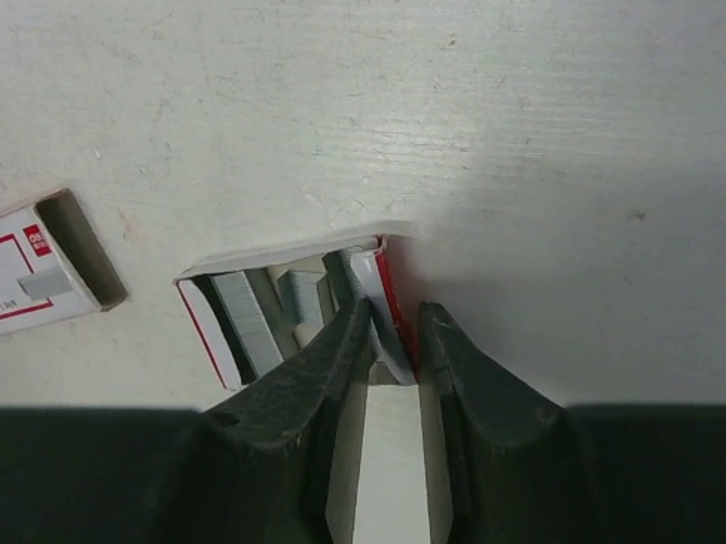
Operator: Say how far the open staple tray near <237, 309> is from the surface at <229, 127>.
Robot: 5.1 cm
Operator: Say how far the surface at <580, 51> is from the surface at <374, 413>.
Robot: 11.4 cm
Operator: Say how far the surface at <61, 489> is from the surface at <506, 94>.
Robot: 10.7 cm
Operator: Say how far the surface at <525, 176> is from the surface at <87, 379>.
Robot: 19.1 cm
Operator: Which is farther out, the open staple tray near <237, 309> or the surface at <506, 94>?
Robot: the open staple tray near <237, 309>
